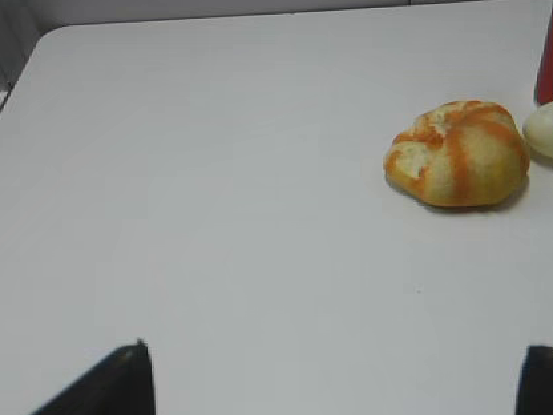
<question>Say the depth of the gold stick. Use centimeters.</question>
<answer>This image doesn't seem to have a gold stick in it.</answer>
<question>Is the surface at (137, 140) nearer to the camera than the roll, or the other way round?</question>
<answer>The roll</answer>
